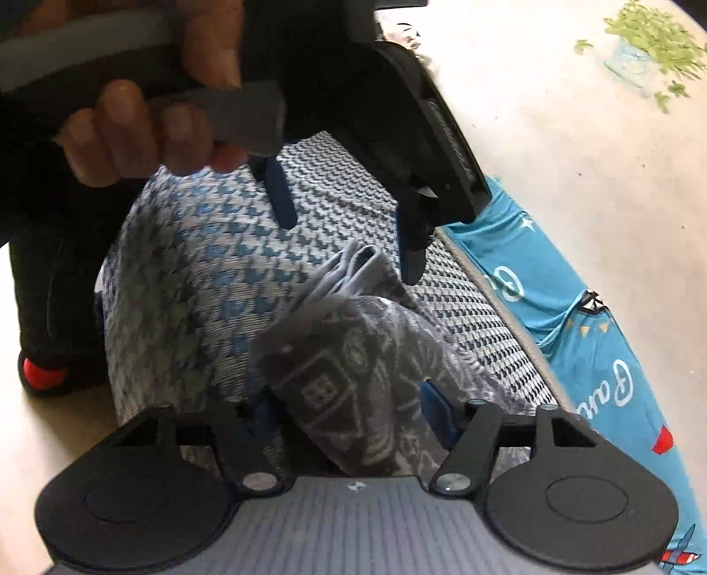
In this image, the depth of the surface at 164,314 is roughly 7.2 in.
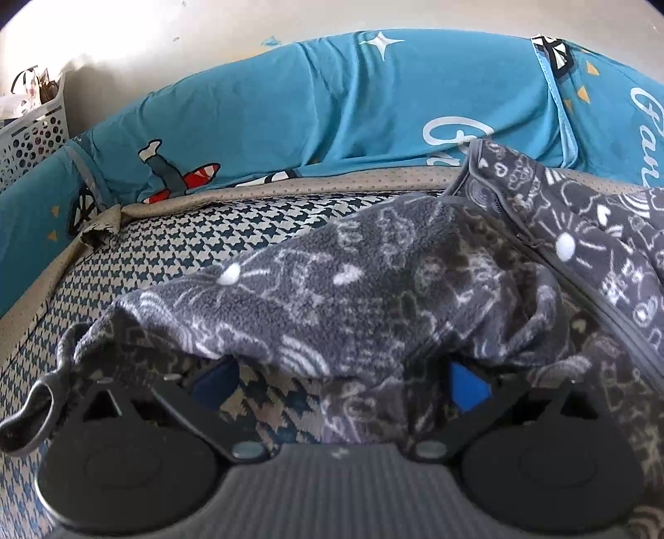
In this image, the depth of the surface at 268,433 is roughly 5.8 in.
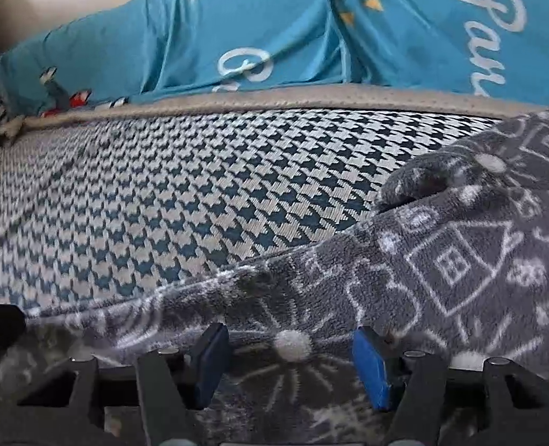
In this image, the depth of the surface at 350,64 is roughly 15.6 in.
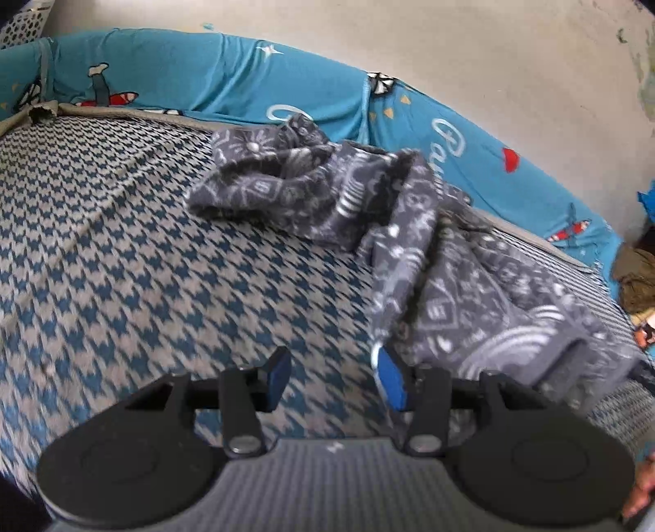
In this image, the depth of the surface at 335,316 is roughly 9.5 in.
